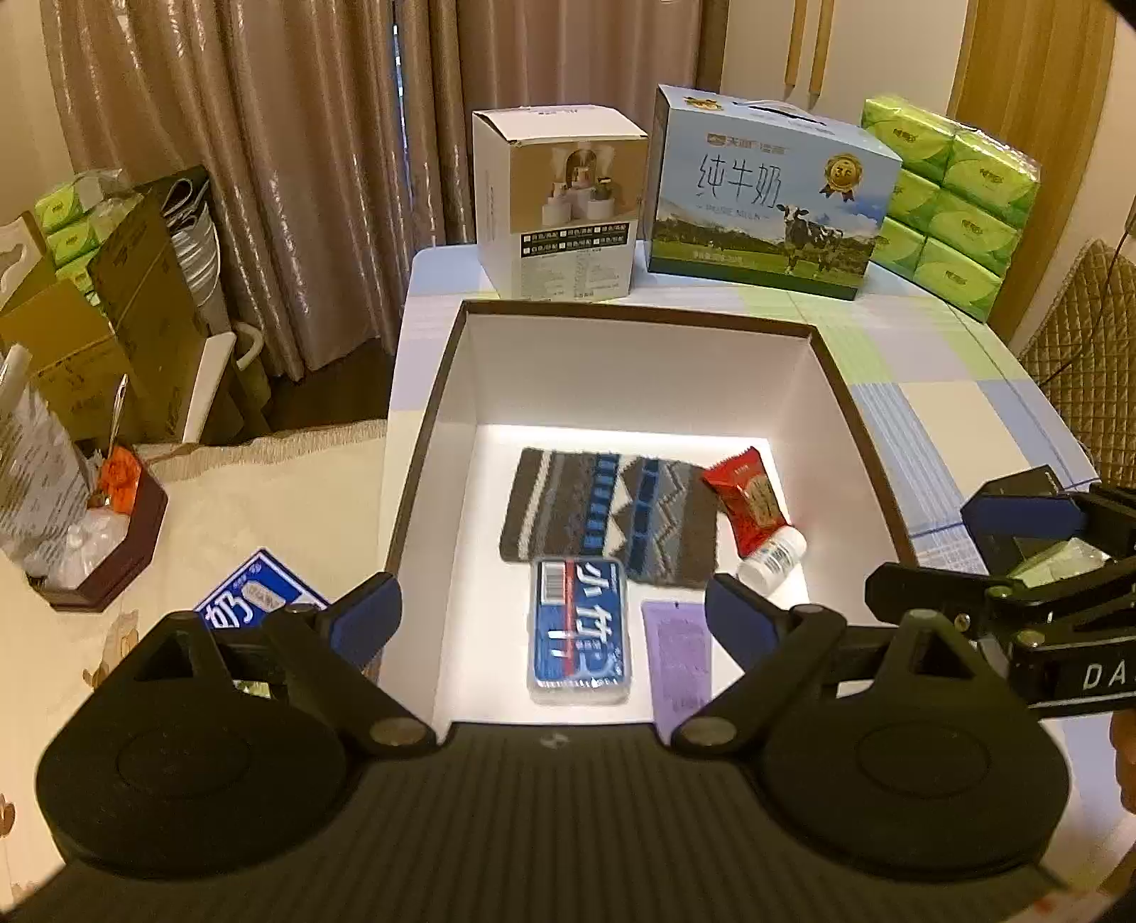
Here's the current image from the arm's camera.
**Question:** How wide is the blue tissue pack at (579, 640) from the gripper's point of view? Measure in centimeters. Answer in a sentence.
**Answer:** A gripper closing on the blue tissue pack at (579, 640) needs an opening of about 5.0 cm.

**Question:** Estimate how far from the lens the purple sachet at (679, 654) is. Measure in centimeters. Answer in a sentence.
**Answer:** The camera is separated from the purple sachet at (679, 654) by 28.4 cm.

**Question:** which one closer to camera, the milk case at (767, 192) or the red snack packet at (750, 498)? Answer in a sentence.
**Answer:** Of the red snack packet at (750, 498) and the milk case at (767, 192), the one nearer the lens is the red snack packet.

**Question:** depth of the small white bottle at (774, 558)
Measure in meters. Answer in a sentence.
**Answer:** The distance between the lens and the small white bottle at (774, 558) is 0.311 m.

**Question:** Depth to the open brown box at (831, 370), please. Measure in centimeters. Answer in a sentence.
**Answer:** Seen from the camera, the open brown box at (831, 370) lies at a depth of 30.8 cm.

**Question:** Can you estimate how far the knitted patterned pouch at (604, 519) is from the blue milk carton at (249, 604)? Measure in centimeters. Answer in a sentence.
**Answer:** The real-world distance between the blue milk carton at (249, 604) and the knitted patterned pouch at (604, 519) is approximately 40.2 cm.

